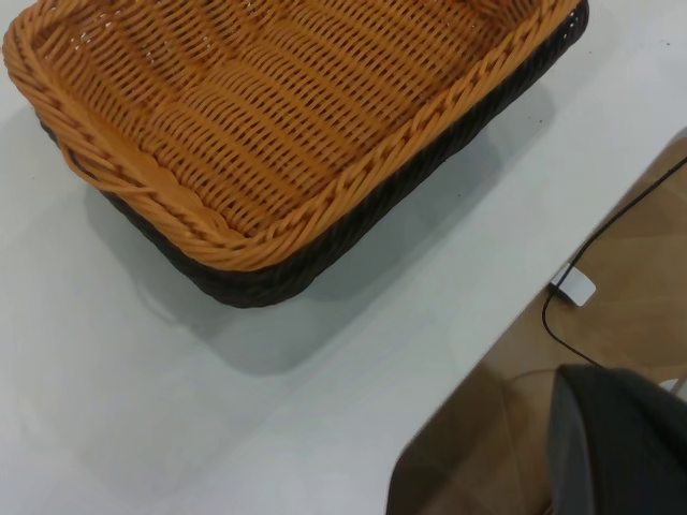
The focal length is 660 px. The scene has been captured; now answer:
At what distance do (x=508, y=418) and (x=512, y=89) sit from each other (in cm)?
88.1

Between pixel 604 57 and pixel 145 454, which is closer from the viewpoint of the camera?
pixel 145 454

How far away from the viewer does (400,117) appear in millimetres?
441

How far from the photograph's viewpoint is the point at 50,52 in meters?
0.368

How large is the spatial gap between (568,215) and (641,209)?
1008 mm

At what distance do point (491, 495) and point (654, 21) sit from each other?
83.0 cm

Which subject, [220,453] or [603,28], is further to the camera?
[603,28]

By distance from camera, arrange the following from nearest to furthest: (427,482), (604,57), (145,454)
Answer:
(145,454) < (604,57) < (427,482)

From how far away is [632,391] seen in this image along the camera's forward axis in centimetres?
11.0

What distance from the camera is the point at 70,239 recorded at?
456mm

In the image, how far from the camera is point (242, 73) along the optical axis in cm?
45.5

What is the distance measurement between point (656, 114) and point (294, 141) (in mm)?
298

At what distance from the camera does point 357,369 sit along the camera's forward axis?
0.425m

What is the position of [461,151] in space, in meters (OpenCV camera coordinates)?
(0.084, -0.087, 0.503)

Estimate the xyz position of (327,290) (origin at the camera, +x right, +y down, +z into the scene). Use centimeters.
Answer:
(-1.5, 1.7, 44.7)

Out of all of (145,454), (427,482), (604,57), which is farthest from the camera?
(427,482)

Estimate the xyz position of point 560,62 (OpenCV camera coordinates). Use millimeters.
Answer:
(173, -167, 545)

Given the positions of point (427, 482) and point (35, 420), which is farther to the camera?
point (427, 482)

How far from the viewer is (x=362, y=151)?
428mm

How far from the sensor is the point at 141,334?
16.85 inches

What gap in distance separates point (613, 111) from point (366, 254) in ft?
0.780

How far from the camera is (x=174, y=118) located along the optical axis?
0.437 m

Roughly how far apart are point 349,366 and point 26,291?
0.219m
